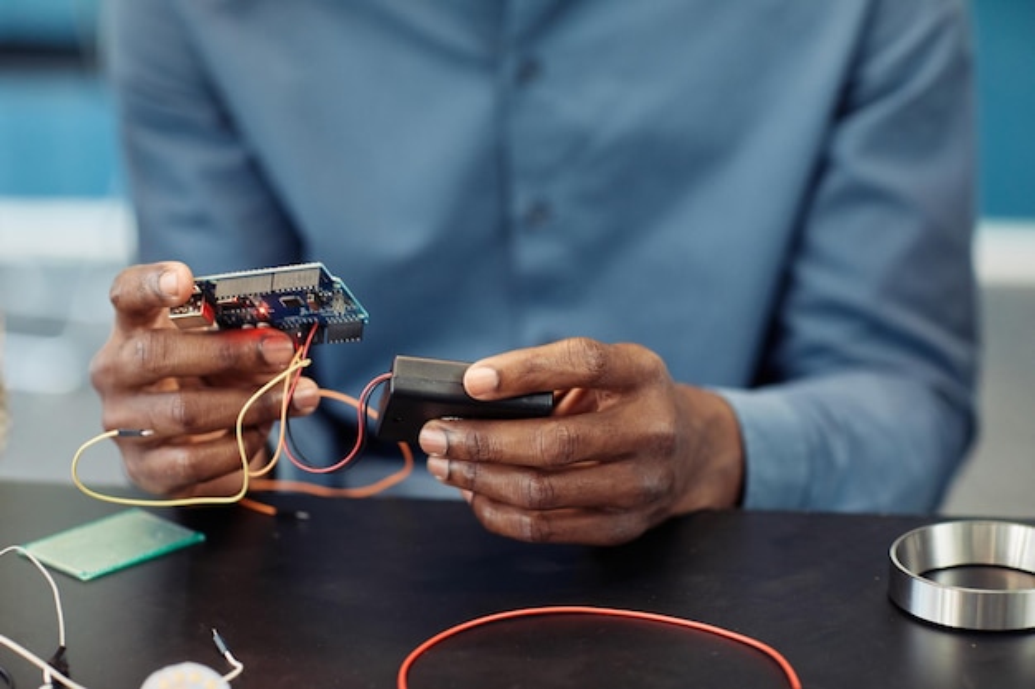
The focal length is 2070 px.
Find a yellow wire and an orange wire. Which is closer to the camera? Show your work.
Yellow wire: at (240, 450), depth ≈ 71.7 cm
Orange wire: at (341, 491), depth ≈ 83.2 cm
Compare the depths: 71.7 < 83.2
Closer: yellow wire
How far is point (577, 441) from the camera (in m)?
0.67
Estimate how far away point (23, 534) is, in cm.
71.7
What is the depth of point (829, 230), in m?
0.92
